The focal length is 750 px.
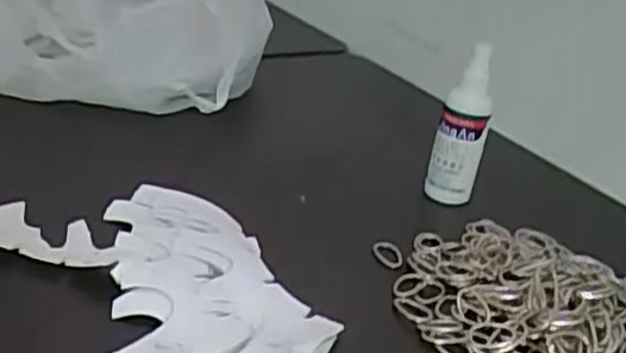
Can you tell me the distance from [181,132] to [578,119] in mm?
401

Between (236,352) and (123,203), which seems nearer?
(236,352)

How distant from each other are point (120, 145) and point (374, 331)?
0.343 meters

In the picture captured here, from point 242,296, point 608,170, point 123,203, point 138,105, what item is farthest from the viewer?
point 608,170

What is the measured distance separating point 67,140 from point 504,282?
41.7 cm

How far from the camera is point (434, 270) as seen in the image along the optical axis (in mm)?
527

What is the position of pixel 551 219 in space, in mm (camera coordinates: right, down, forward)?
(215, 39, 686)

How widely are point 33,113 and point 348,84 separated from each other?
0.407 meters

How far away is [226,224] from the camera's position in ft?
1.760

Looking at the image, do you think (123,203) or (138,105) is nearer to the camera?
(123,203)

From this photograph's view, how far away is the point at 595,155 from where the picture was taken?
2.677ft

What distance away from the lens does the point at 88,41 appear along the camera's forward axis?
2.294ft

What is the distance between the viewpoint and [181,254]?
0.490m

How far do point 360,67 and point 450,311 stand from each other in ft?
1.534

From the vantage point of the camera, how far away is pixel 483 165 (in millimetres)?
649

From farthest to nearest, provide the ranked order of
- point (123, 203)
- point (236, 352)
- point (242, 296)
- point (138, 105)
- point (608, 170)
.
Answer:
1. point (608, 170)
2. point (138, 105)
3. point (123, 203)
4. point (242, 296)
5. point (236, 352)

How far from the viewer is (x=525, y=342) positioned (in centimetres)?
46.5

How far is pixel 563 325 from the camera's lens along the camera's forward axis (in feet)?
1.555

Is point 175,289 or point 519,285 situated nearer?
point 175,289

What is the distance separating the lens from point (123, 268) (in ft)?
1.528

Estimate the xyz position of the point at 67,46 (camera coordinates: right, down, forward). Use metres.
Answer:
(-0.232, -0.122, 0.699)

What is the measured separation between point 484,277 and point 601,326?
0.079m

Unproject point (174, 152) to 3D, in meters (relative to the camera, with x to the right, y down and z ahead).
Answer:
(-0.132, -0.023, 0.711)
